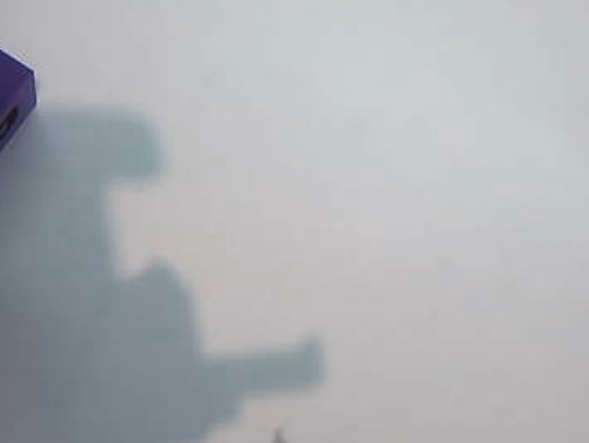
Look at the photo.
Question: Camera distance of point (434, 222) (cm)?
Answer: roughly 36 cm

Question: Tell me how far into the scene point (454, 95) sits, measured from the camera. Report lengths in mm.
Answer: roughly 364 mm

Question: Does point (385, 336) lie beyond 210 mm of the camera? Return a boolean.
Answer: true

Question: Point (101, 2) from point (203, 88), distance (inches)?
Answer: roughly 2 in

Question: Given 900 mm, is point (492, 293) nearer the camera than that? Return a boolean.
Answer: true

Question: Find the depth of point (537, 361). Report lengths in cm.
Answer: roughly 37 cm

